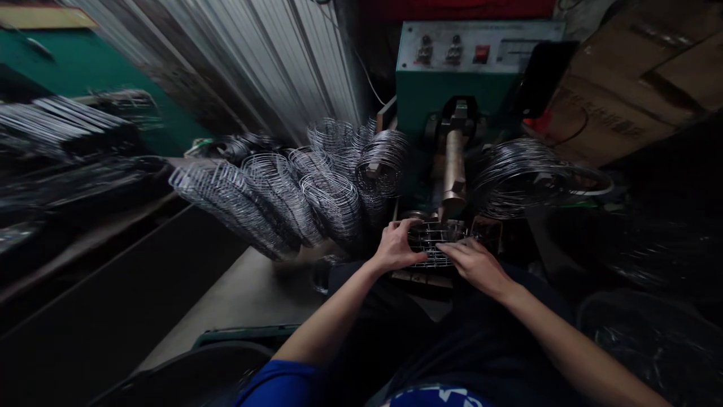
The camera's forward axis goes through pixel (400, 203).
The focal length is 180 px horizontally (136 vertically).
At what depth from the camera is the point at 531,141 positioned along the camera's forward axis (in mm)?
465

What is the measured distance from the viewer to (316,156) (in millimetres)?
730

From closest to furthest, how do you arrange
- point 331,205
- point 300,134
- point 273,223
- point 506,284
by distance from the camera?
point 506,284 < point 331,205 < point 273,223 < point 300,134

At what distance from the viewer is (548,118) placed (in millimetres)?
707

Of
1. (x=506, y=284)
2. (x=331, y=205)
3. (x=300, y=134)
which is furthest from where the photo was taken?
(x=300, y=134)

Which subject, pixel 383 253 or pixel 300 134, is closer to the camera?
pixel 383 253

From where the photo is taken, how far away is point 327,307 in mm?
289

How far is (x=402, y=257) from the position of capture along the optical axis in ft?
1.066

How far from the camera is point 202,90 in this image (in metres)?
1.106

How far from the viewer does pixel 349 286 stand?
1.002 ft

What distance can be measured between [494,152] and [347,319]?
0.590 metres

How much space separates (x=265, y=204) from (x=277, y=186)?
178mm

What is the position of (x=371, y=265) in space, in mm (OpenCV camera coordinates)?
(-53, 148, 319)

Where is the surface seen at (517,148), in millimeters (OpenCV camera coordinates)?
(299, -184, 456)

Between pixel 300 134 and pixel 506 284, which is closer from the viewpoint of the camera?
pixel 506 284

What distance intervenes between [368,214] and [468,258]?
23.91 inches

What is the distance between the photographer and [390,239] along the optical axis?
1.139 feet

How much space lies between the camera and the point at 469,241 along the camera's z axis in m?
0.336

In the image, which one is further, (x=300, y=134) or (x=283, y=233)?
(x=300, y=134)

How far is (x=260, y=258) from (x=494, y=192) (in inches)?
49.19

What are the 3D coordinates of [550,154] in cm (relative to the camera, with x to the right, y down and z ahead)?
(36.6, -15.8, 43.2)

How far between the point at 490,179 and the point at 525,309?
33.1 cm

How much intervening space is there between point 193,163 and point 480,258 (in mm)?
888
